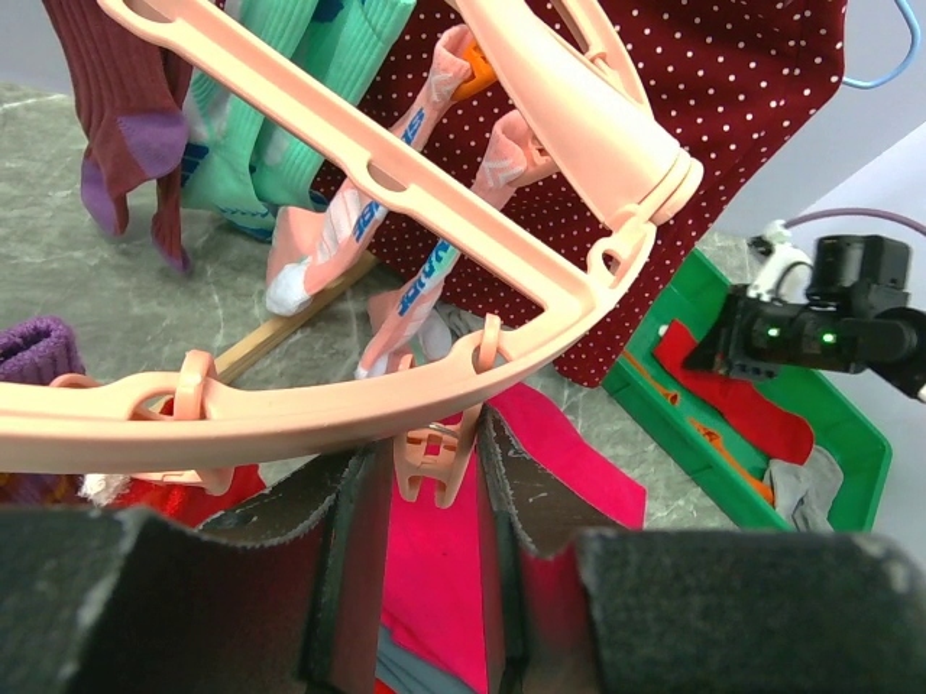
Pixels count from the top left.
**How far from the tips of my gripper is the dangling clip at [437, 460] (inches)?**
The fingertips are 0.6 inches from the dangling clip at [437, 460].

